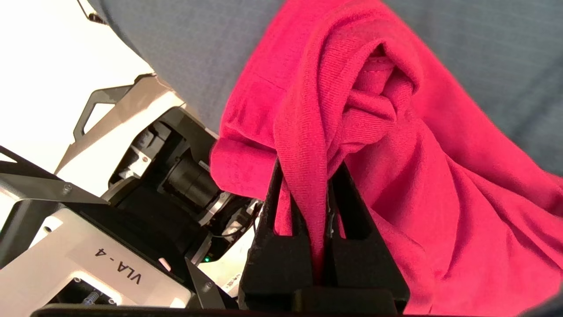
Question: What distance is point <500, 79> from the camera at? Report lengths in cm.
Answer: Approximately 16.8 cm.

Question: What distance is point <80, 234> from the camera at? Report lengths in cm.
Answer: Approximately 33.4 cm.

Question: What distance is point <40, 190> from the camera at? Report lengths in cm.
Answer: Approximately 33.9 cm.

